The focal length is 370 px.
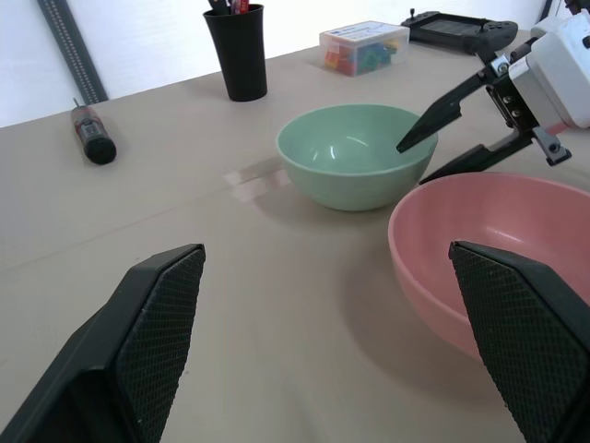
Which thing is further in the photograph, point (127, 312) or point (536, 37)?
point (536, 37)

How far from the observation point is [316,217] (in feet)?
1.059

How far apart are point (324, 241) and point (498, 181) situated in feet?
0.440

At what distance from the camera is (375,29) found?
0.635m

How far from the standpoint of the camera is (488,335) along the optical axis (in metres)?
0.084

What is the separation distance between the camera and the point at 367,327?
0.228 meters

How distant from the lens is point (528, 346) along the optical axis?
0.069 metres

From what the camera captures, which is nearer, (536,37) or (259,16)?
(536,37)

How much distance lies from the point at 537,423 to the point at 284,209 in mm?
285

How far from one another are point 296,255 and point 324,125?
6.26 inches

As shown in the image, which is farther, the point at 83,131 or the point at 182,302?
the point at 83,131

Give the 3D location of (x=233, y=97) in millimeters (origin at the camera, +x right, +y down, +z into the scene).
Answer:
(-98, -204, 592)

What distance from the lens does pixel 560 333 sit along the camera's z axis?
0.198ft

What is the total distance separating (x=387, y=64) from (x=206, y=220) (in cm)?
48.6

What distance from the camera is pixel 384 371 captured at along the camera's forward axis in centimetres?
20.5

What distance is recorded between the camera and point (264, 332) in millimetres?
236

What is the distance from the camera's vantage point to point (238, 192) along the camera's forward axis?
0.374m

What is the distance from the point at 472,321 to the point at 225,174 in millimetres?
348

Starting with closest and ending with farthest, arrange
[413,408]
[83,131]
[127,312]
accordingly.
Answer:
[127,312] → [413,408] → [83,131]

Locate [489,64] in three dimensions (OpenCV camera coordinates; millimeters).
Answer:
(126, -102, 232)

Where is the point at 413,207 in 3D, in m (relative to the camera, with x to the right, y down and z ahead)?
(0.080, -0.011, 0.246)

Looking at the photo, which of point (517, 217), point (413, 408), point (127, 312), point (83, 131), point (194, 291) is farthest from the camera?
point (83, 131)

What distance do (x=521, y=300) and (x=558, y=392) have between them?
17 mm
